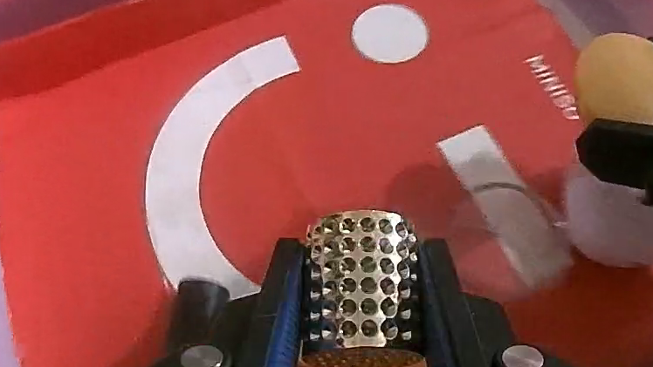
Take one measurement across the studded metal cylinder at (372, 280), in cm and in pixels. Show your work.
True size ~ 2.3 cm
Edges: (308, 281), (418, 280)
Size in pixels = sqrt((418 - 308)**2 + (281 - 280)**2) = 110 px
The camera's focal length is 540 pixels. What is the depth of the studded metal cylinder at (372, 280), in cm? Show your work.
Distance = focal length * true size / size in pixels = 540 * 2.3 / 110 = 11.3 cm
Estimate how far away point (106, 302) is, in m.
0.157
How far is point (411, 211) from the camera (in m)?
0.186
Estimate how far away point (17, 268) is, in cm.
15.9
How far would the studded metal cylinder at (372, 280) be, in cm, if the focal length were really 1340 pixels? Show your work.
Distance = focal length * true size / size in pixels = 1340 * 2.3 / 110 = 28.0 cm
